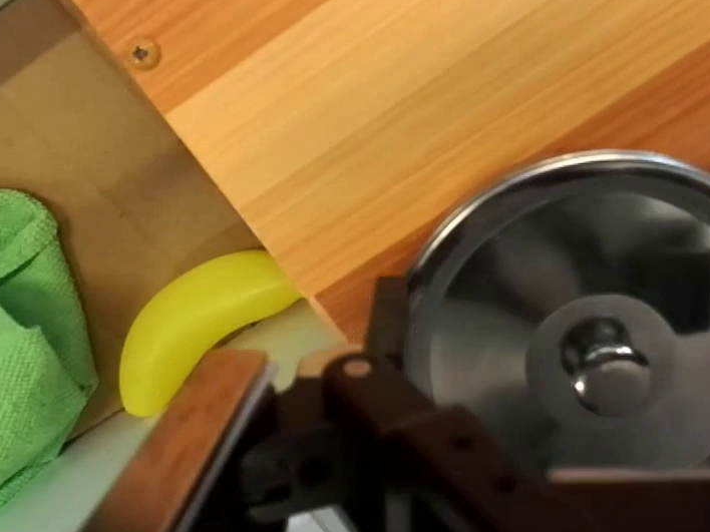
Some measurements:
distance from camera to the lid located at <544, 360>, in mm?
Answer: roughly 180 millimeters
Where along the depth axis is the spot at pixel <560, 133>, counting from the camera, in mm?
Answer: roughly 183 millimeters
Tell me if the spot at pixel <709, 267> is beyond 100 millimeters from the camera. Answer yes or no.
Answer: yes
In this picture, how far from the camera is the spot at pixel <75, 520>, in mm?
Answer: roughly 262 millimeters
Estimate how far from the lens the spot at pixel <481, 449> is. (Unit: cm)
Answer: roughly 9.1 centimeters
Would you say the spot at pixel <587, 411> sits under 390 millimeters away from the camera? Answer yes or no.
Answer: yes
